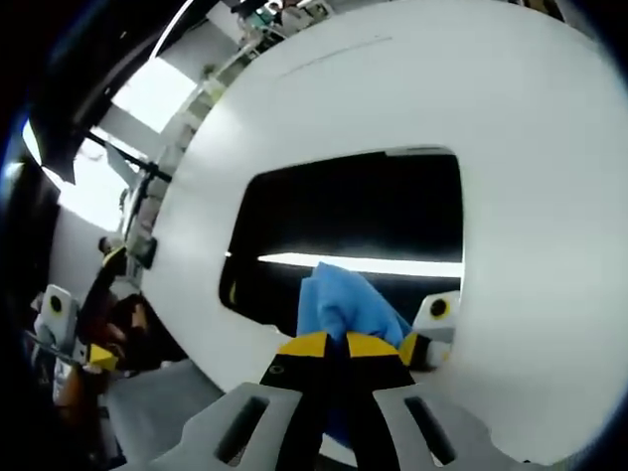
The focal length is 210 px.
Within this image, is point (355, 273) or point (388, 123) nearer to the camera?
point (355, 273)

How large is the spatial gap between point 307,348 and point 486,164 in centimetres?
17.1

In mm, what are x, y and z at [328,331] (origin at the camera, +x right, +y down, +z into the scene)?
(7, 51, 104)

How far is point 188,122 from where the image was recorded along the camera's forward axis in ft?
11.728

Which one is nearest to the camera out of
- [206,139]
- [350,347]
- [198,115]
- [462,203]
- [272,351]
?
[350,347]

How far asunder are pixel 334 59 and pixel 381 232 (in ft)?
1.211

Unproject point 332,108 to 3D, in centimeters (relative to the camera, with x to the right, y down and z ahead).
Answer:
(2.1, -15.8, 22.6)

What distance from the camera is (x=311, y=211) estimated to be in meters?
0.180

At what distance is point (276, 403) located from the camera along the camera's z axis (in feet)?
0.169

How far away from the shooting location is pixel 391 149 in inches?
6.14

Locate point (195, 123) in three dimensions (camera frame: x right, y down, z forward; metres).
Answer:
(-2.665, -2.473, 3.625)

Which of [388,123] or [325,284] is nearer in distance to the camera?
[325,284]

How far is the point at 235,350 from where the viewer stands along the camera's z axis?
0.184 metres

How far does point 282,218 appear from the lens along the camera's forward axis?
7.76 inches

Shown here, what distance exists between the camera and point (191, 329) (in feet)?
0.798

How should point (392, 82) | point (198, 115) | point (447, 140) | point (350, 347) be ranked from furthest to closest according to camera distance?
point (198, 115), point (392, 82), point (447, 140), point (350, 347)

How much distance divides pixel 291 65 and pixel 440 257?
549mm

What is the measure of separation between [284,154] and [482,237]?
22.3 centimetres

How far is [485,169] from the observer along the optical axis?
0.110 metres

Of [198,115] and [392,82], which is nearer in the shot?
[392,82]

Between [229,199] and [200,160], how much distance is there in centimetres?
28.8

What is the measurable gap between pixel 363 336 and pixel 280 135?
0.865 ft

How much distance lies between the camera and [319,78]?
0.930 feet
